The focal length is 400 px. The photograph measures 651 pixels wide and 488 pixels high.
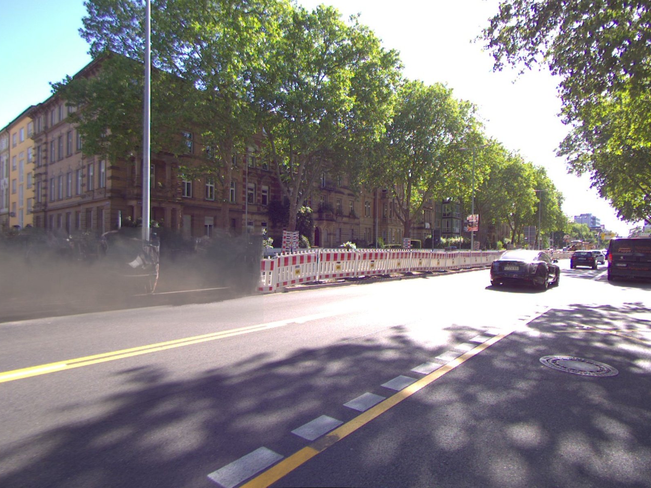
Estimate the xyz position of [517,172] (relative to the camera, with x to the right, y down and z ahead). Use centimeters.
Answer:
(3244, -1159, 6799)

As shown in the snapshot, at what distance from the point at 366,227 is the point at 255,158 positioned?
1094 inches

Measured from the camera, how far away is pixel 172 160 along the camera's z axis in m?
32.4

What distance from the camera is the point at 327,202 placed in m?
50.4

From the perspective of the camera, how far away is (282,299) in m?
9.57

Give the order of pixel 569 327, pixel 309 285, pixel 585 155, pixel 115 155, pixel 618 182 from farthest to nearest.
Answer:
1. pixel 618 182
2. pixel 585 155
3. pixel 115 155
4. pixel 309 285
5. pixel 569 327

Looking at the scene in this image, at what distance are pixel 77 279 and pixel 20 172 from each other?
41283mm

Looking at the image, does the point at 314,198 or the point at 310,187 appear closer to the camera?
the point at 310,187

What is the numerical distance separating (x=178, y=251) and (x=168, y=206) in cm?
518

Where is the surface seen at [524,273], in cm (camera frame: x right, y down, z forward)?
(716, 101, 1449)

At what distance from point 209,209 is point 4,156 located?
116 ft

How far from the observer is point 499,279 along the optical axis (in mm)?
15168

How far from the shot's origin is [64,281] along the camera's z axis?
16.1 metres

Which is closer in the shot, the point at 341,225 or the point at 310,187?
the point at 310,187

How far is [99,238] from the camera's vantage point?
99.9 ft

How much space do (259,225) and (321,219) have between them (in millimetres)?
9526

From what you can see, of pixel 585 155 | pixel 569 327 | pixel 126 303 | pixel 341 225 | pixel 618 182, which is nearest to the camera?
pixel 569 327

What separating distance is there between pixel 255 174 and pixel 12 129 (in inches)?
1296

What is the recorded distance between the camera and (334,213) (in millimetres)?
54160

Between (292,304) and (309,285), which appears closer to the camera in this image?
(292,304)

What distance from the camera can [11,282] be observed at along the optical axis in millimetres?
15616

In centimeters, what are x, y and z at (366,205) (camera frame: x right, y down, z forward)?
(631, -561, 6152)

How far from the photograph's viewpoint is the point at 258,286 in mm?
11027
